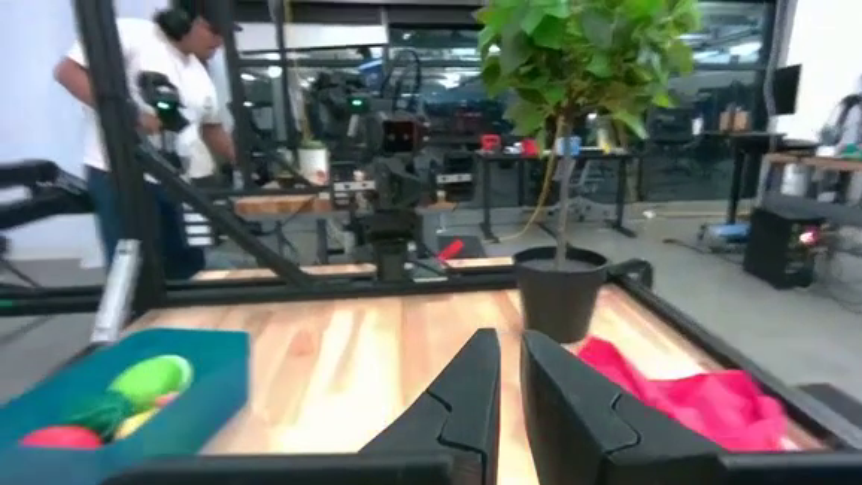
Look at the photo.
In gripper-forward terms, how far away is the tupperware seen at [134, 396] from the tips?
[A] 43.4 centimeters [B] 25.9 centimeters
B
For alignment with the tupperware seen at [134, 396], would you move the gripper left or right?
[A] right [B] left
B
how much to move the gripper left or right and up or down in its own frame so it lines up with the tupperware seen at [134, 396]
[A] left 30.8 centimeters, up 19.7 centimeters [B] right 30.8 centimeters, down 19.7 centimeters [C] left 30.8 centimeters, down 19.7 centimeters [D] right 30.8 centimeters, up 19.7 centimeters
C
